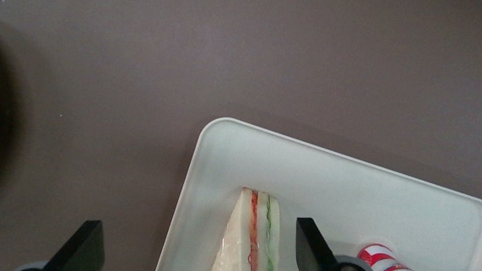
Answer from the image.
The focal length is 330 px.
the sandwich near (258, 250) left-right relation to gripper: Right.
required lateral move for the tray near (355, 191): Right.
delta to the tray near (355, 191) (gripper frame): Right 17.8 cm; down 9.4 cm; forward 22.4 cm.
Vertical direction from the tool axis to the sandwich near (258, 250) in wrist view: Down.
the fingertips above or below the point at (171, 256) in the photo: Above.
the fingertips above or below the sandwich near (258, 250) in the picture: Above.
